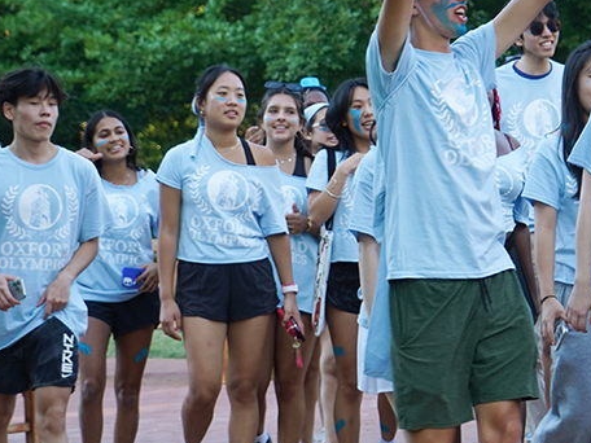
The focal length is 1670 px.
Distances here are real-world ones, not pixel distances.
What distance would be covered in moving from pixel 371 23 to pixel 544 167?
1692 centimetres

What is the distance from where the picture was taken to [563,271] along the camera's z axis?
6738 mm

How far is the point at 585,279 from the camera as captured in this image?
19.5ft

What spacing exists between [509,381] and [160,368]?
12082 millimetres

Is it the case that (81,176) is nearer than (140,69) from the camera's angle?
Yes

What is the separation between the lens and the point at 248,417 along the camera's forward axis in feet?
26.8

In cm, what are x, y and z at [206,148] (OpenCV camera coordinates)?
(-44, -36, 838)

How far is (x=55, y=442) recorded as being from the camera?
7427 mm

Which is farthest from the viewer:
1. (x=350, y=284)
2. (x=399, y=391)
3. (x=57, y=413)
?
(x=350, y=284)

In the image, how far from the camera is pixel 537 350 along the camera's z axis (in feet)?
17.8

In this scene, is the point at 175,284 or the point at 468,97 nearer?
the point at 468,97

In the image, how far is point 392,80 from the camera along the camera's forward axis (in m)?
5.30

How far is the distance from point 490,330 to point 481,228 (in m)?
0.33

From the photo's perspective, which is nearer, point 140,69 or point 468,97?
point 468,97

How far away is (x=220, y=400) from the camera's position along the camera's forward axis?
14012 mm

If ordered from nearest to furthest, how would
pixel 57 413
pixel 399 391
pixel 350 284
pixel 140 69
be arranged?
pixel 399 391
pixel 57 413
pixel 350 284
pixel 140 69

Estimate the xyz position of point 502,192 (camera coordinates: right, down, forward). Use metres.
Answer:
(0.92, -0.13, 7.39)

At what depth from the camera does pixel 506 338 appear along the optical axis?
17.4ft

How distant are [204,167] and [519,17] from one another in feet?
10.2

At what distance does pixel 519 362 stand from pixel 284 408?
12.7 feet

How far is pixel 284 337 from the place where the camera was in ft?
29.2

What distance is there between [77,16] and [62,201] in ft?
66.1

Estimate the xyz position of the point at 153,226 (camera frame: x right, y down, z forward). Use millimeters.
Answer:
(-777, 24, 9333)
